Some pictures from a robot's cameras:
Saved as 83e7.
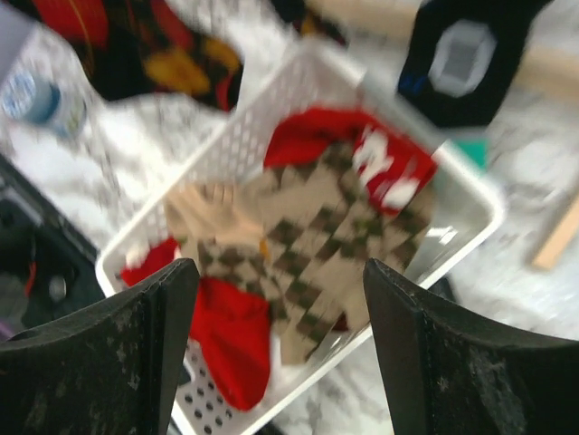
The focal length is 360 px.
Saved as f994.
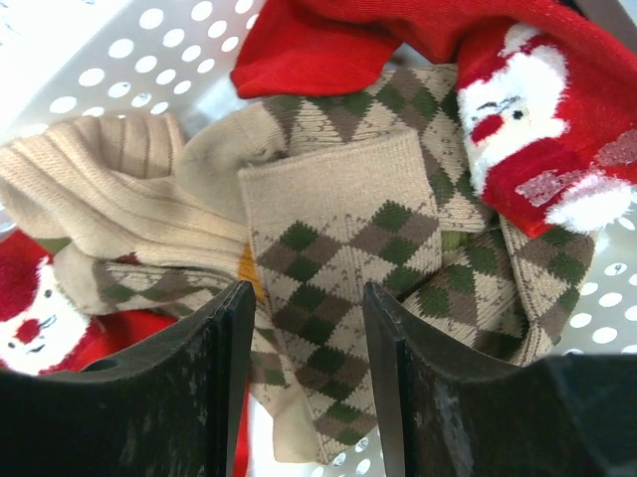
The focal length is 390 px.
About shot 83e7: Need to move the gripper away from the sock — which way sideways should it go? left
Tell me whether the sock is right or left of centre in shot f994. left
